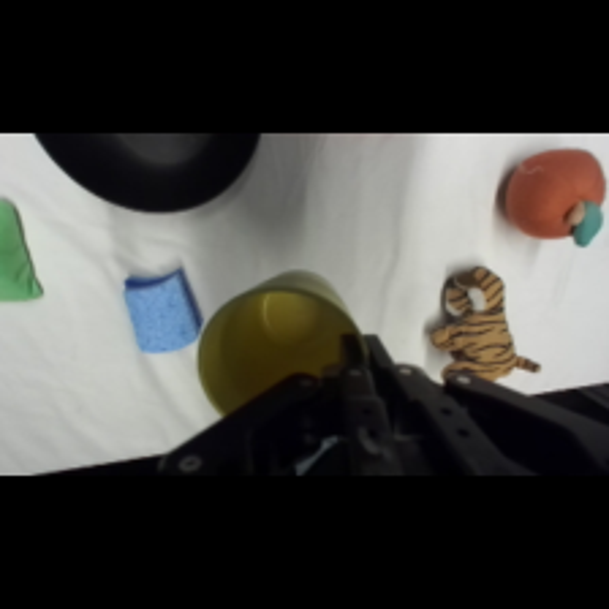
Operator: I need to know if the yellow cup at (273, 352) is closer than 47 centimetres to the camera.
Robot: Yes
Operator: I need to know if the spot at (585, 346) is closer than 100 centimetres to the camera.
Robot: Yes
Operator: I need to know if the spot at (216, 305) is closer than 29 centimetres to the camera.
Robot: No
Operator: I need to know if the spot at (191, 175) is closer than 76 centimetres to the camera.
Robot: Yes
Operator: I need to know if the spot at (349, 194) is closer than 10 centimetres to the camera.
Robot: No
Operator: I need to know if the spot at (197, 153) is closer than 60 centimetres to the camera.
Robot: Yes
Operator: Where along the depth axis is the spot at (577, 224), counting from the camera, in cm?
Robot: About 32.1 centimetres
